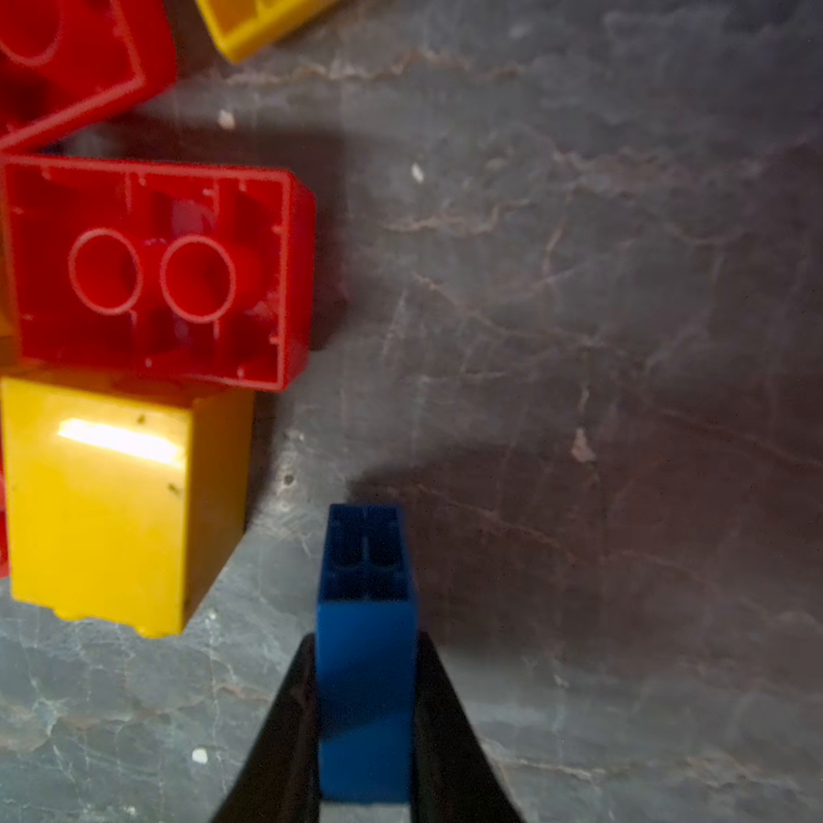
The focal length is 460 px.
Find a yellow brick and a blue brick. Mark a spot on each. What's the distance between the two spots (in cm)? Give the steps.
Yellow brick: pixel (254, 29), depth ≈ 6.6 cm
Blue brick: pixel (369, 595), depth ≈ 7.9 cm
Gap in the image plane ≈ 8.2 cm
Depth gap = 7.9 - 6.6 = 1.3 cm
Total distance = √(gap in the image plane² + depth gap²) = √(8.2² + 1.3²) = 8.3 cm
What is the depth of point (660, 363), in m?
0.093
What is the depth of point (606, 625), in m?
0.106
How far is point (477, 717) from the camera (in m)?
0.116
